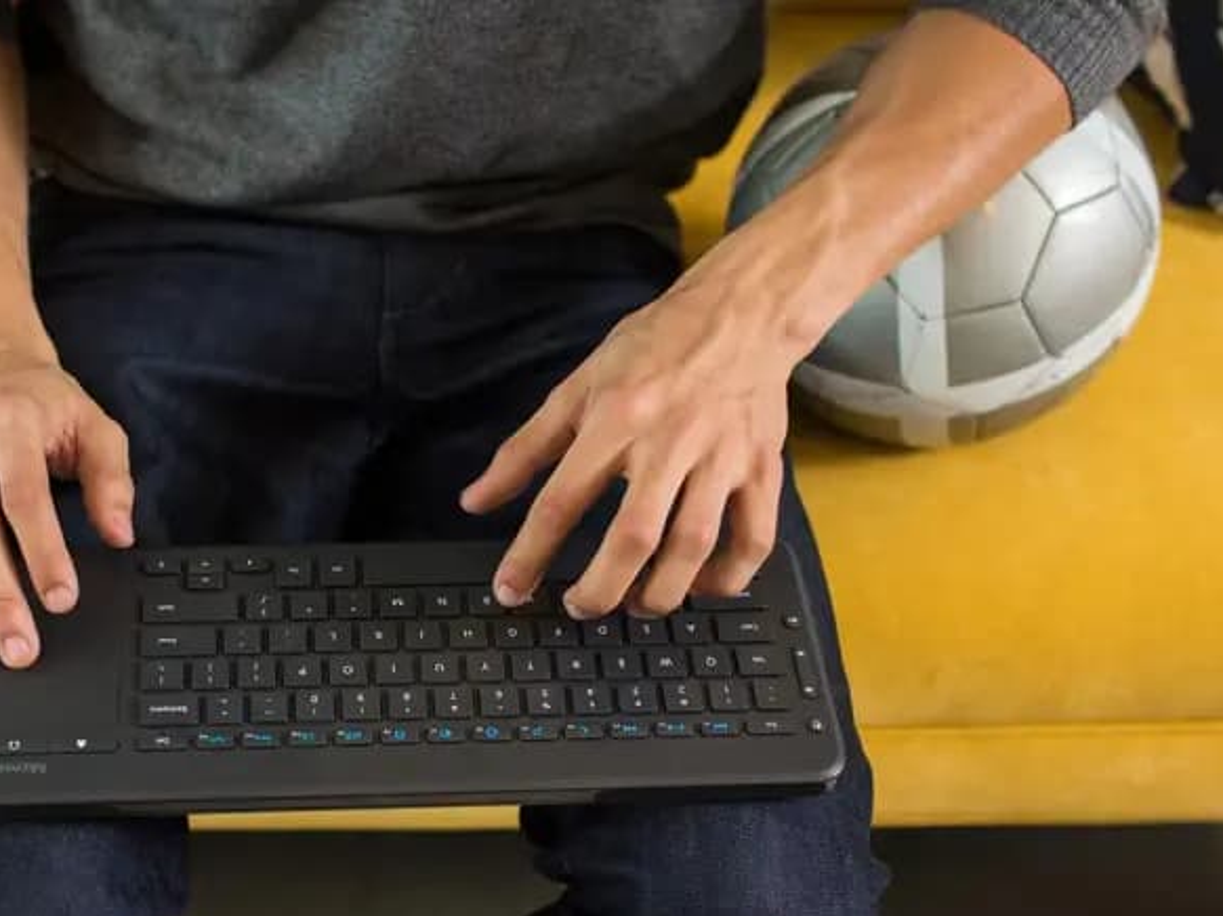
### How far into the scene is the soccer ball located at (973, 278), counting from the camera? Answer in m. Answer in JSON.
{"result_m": 1.308}

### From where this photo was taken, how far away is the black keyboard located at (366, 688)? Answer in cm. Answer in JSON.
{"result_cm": 117.1}

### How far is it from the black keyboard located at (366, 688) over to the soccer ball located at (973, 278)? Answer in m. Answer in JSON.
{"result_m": 0.371}

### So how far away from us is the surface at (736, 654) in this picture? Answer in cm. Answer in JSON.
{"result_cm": 118.3}

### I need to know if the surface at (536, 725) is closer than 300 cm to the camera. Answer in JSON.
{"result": true}

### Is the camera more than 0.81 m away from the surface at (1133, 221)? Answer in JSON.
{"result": true}

